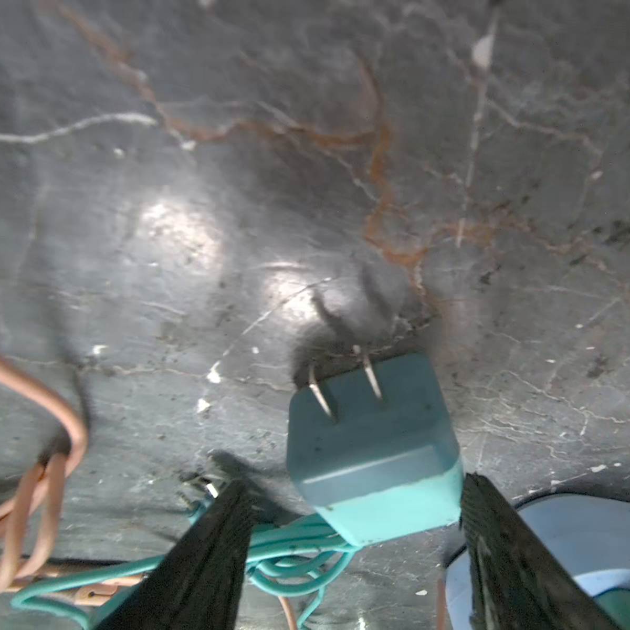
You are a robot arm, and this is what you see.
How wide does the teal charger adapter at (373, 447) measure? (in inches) 1.6
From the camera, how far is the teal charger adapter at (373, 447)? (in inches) 3.3
